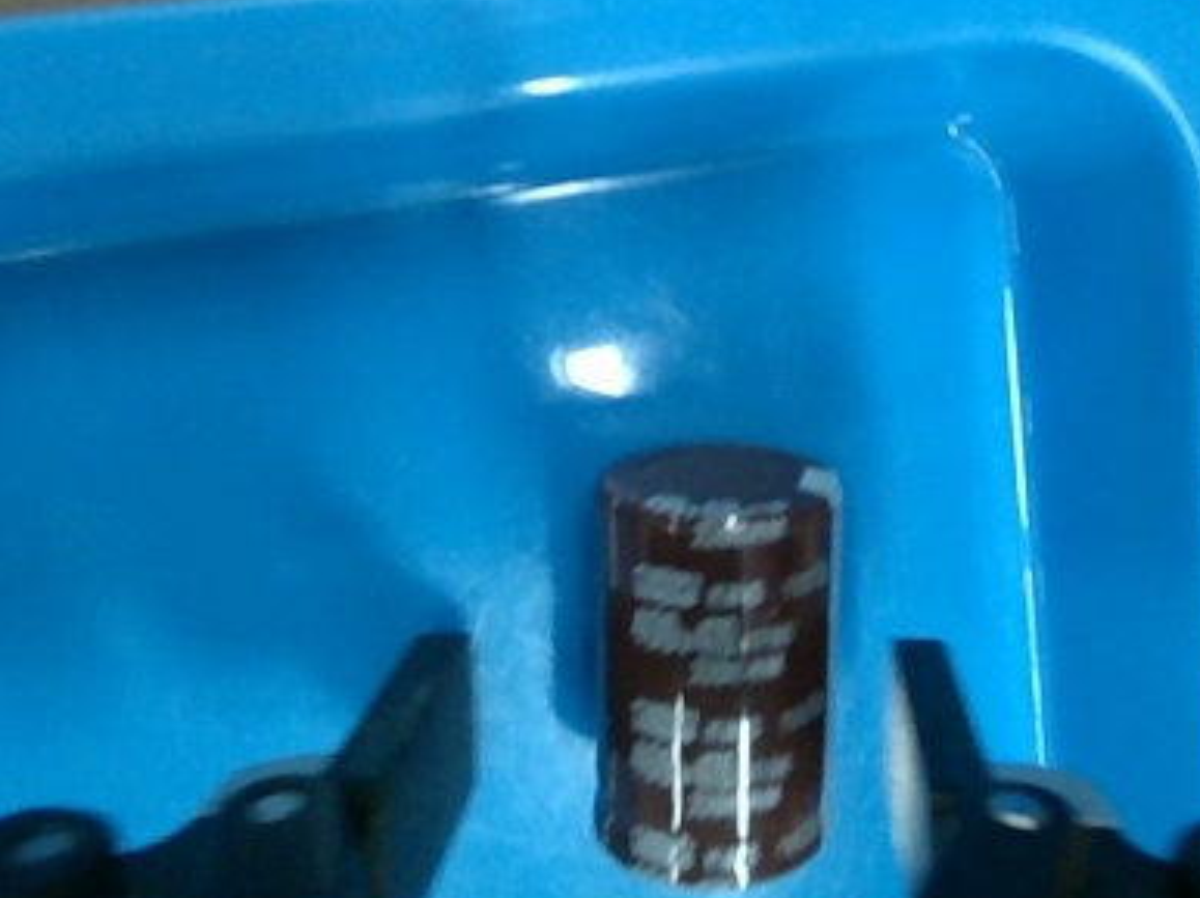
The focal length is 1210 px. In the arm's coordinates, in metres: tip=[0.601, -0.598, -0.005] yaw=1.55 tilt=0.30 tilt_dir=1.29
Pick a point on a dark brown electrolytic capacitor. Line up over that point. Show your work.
Dark brown electrolytic capacitor: at (716, 669)
Going straight down, the gripper lands at: (677, 742)
Error right in the picture ≈ 0.000 m
Error up in the picture ≈ 0.022 m
Picture right, in the arm's axes = (cos(yaw), sin(yaw)) = (cos(1.55), sin(1.55)) = (0.021, 1.000)
Picture up, in the arm's axes = (-sin(yaw), cos(yaw)) = (-1.000, 0.021)
Move = error right * picture right + error up * picture up = 0.000 * (0.021, 1.000) + 0.022 * (-1.000, 0.021) = (-0.022, 0.000) m
New position = tip + move = (0.601, -0.598) + (-0.022, 0.000) = (0.579, -0.598) m
Length of the move = sqrt((-0.022)^2 + 0.000^2) = 0.022 m
Lined up already (within 0.02 m)? 0.022 >= 0.02, so no
